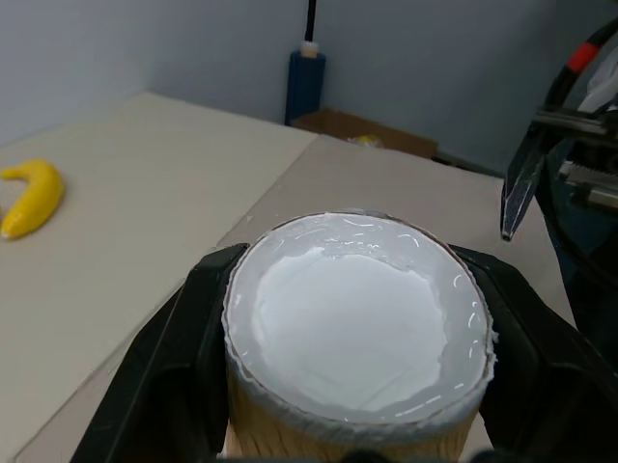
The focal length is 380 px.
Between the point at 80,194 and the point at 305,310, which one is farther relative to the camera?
the point at 80,194

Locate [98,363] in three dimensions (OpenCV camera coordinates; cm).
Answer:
(-16.0, 9.8, 29.2)

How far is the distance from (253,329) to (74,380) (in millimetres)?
284

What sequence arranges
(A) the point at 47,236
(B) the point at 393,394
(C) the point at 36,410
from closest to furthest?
(B) the point at 393,394 < (C) the point at 36,410 < (A) the point at 47,236

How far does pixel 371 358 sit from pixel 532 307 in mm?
29

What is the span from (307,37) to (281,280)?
1406 millimetres

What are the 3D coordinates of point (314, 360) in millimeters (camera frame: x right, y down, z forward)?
(1, 20, 61)

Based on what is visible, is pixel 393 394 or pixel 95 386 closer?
pixel 393 394

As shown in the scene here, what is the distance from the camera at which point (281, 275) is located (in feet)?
0.232

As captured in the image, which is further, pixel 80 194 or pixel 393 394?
pixel 80 194

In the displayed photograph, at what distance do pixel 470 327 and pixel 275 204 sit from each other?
1.504 feet

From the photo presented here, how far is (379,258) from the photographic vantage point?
7.4 cm

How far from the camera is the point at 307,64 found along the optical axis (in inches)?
49.43

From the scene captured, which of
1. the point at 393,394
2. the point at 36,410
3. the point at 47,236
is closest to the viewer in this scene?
the point at 393,394

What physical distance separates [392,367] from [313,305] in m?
0.017

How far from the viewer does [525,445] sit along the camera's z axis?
6.1 cm

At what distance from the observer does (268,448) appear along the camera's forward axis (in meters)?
0.062

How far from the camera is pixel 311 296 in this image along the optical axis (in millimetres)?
69

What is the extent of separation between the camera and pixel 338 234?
3.01 inches

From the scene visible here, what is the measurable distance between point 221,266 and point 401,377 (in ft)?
0.125

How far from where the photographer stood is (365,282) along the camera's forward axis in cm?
7.1

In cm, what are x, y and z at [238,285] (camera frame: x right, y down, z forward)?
(-1.2, 0.9, 6.7)

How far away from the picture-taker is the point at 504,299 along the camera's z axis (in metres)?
0.065
